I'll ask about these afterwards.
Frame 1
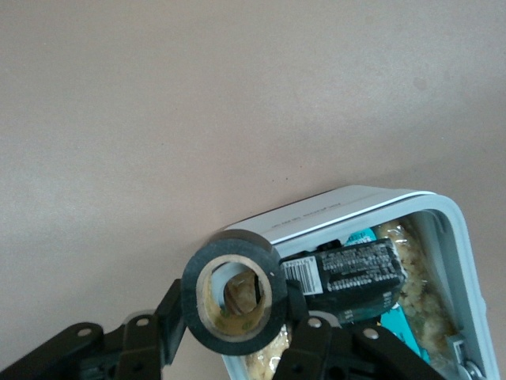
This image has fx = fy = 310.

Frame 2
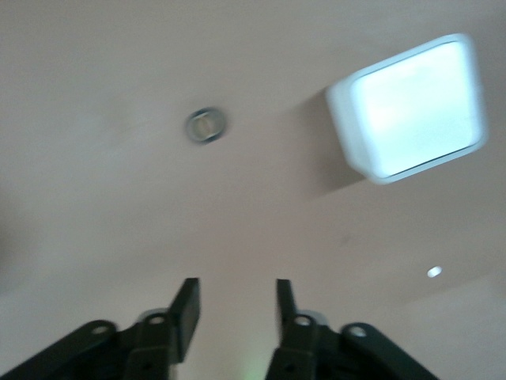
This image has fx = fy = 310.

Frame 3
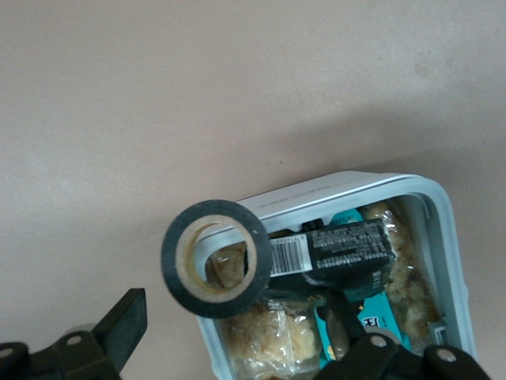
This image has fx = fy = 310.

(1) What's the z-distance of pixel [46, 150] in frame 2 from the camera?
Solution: 19.5 in.
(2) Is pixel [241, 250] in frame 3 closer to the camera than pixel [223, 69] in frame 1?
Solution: Yes.
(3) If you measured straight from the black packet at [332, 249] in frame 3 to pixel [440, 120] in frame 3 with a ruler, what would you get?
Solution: 8.0 in.
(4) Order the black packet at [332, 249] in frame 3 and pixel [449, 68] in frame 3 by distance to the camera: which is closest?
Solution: The black packet at [332, 249] in frame 3.
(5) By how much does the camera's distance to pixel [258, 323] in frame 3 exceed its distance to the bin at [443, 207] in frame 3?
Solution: 1.2 in.
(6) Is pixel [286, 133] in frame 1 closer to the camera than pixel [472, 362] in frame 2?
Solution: Yes.
